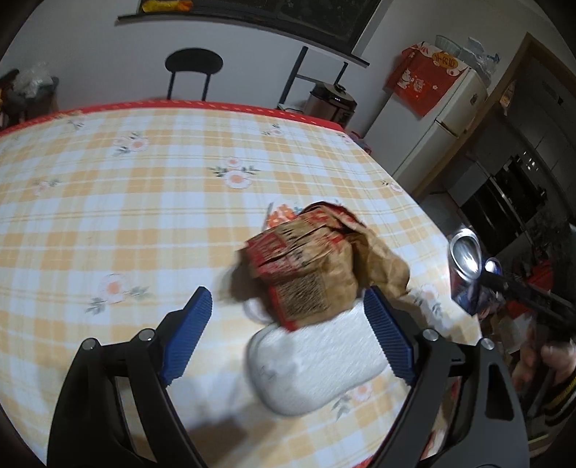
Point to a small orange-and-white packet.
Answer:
(281, 216)

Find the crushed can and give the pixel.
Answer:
(469, 267)

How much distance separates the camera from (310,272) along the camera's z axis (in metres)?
0.181

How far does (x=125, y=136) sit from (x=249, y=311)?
338mm

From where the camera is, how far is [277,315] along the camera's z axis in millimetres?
187

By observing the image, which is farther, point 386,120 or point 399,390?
point 386,120

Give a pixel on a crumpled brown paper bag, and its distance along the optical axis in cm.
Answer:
[307,267], 17.7 cm

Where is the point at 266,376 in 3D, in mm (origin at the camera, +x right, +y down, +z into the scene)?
(-17, 116, 156)

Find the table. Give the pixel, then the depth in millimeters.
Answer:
(143, 201), 226 millimeters

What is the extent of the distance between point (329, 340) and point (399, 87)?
1.799 meters

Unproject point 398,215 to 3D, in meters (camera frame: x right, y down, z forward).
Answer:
(0.204, -0.034, 0.378)

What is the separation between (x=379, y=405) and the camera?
178 mm

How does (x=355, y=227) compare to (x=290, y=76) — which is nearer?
(x=355, y=227)

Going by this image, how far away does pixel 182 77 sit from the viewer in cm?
88.4

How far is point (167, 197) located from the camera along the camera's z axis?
9.54 inches

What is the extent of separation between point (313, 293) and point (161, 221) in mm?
178

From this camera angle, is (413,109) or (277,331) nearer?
(277,331)

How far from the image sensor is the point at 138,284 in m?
0.175

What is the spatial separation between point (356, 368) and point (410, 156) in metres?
1.601

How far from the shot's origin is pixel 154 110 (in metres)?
0.337

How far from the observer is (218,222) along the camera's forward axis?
0.818 feet
